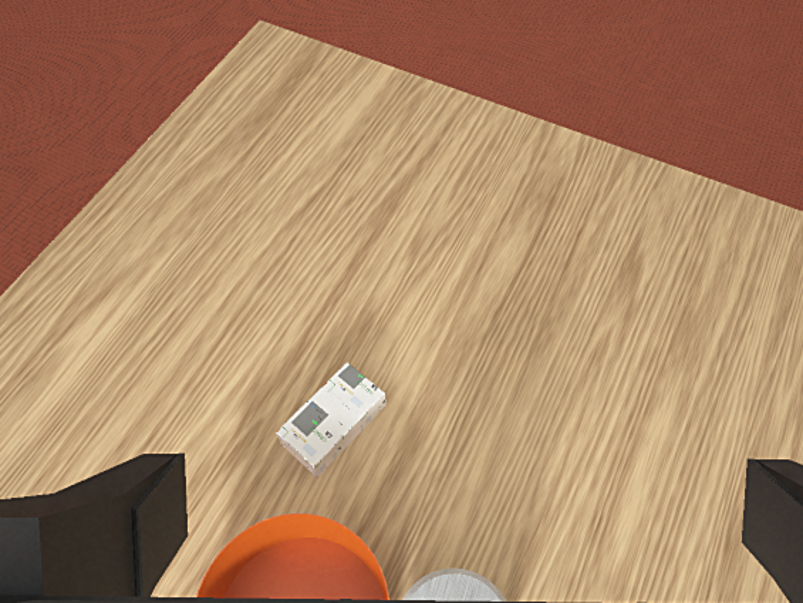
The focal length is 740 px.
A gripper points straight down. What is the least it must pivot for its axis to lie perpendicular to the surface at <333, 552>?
1°
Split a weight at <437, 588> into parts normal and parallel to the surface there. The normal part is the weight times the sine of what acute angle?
90°
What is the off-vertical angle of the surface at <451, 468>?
90°
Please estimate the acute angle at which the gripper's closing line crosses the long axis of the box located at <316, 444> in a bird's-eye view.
50°
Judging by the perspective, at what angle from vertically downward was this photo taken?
31°
